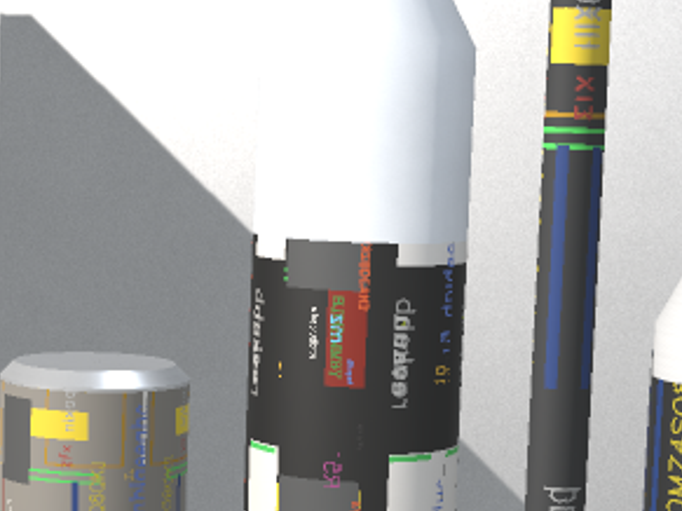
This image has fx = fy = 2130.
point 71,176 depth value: 4 feet
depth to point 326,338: 3 feet
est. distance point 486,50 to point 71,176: 1 foot
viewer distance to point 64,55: 4 feet
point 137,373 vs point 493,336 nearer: point 137,373
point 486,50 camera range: 4 feet
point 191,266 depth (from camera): 4 feet
